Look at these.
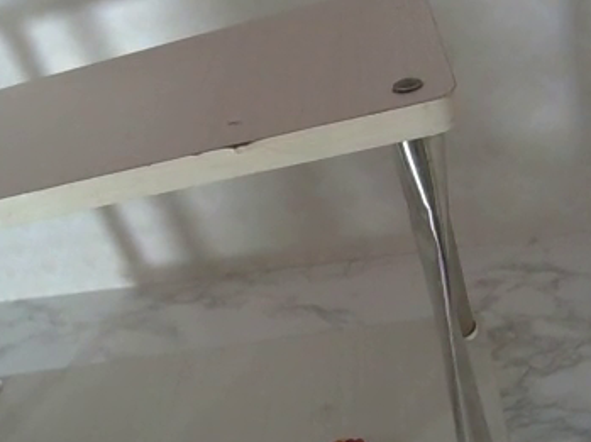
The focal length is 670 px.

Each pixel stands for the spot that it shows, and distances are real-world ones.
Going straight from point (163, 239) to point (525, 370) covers 44 cm.
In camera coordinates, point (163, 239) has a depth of 81 cm.
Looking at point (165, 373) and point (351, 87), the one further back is point (165, 373).
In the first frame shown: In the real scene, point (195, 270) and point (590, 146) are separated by 47 cm, point to point.
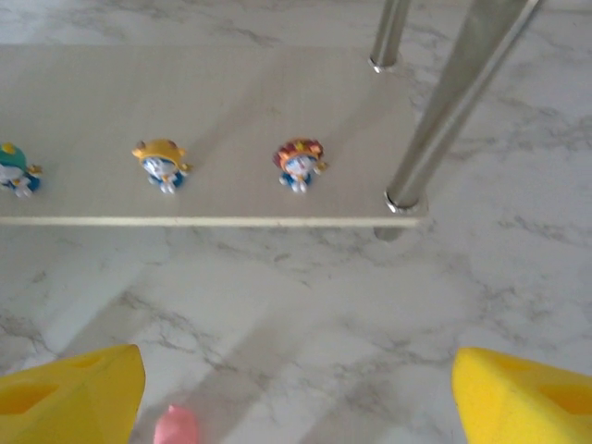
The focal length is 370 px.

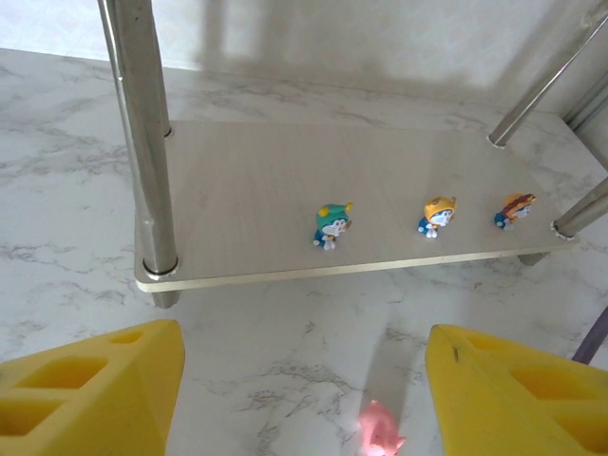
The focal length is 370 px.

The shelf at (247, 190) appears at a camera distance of 37 cm.
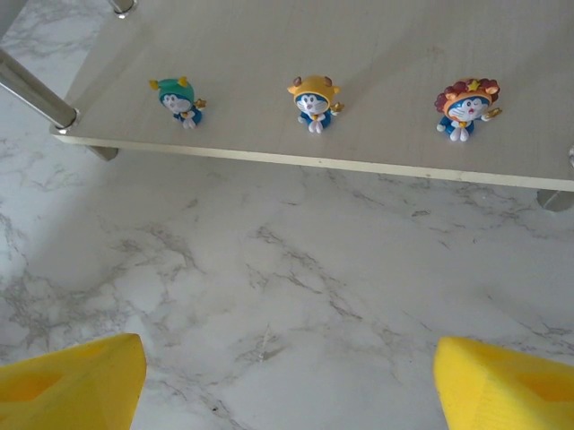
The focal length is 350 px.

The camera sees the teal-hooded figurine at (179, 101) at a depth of 29 cm.
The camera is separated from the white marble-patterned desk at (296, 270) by 32 cm.
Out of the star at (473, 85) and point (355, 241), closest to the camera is the star at (473, 85).
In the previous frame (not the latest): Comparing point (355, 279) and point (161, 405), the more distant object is point (355, 279).
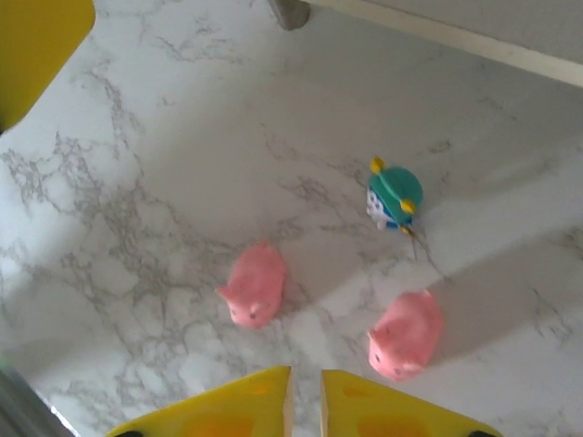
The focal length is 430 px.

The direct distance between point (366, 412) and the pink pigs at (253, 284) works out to 17 cm.
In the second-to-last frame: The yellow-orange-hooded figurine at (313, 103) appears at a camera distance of 26 cm.
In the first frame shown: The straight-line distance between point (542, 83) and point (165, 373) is 44 cm.
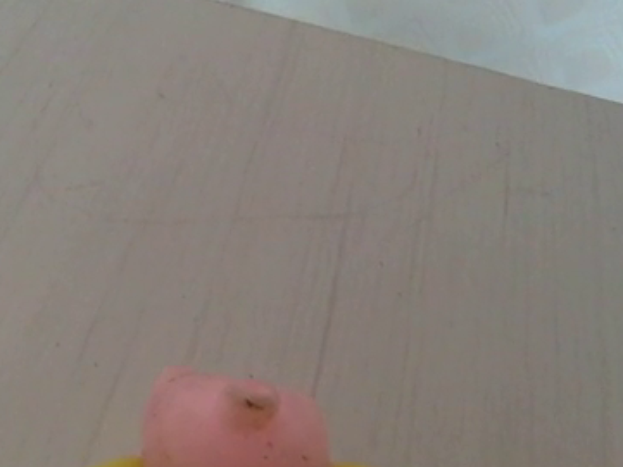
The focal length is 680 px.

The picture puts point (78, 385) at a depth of 12 cm.
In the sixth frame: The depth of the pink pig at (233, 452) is 8 cm.
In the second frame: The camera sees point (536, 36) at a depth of 48 cm.
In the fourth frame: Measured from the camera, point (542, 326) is 26 cm away.
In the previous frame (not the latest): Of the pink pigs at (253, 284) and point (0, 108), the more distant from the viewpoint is the pink pigs at (253, 284).
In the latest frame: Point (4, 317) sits 12 cm from the camera.
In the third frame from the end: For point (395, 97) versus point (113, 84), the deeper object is point (113, 84).
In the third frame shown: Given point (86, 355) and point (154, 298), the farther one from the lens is point (154, 298).
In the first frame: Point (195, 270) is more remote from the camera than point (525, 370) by 25 cm.
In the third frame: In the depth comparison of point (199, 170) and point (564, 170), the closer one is point (199, 170).
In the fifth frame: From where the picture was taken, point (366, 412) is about 7 cm away.
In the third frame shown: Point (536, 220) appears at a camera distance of 45 cm.
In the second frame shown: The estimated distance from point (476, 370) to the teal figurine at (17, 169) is 33 cm.
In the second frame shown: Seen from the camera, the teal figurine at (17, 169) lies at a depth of 28 cm.
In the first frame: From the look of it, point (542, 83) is 63 cm from the camera.
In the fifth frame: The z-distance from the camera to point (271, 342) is 25 cm.
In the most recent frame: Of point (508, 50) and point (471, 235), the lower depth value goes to point (471, 235).
